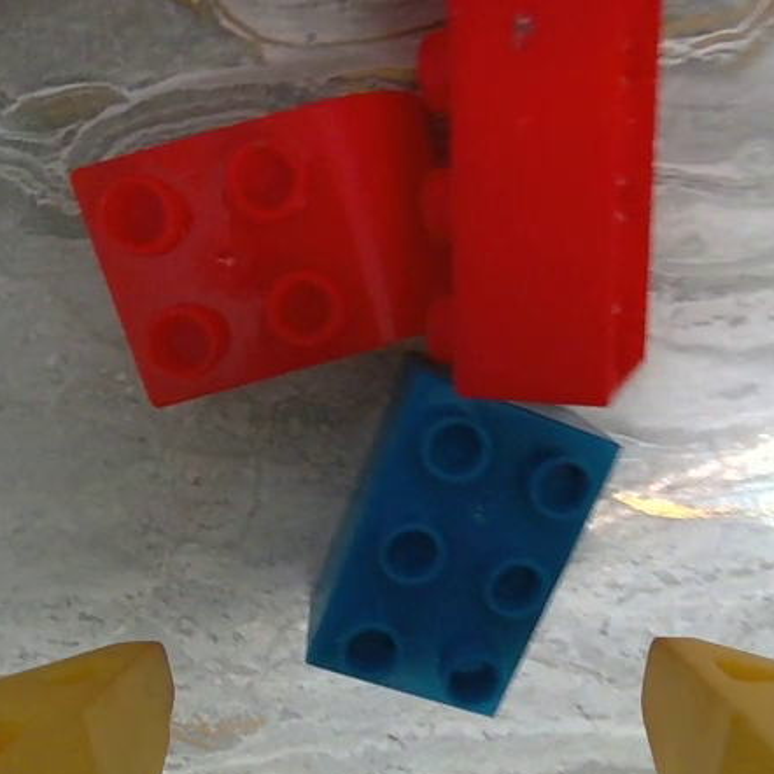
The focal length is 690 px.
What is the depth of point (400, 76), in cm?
10.2
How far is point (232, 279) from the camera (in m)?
0.087
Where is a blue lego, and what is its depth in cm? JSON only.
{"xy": [478, 491], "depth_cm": 9.7}
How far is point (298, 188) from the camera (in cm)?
8.4
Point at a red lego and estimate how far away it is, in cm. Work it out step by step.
Position in the image: (265, 246)
Endpoints: (243, 122), (309, 365)
Size in pixels = sqrt((309 - 243)**2 + (365 - 122)**2) = 252 px
Actual size ~ 3.1 cm
Depth = focal length * actual size / size in pixels = 690 * 3.1 / 252 = 8.5 cm
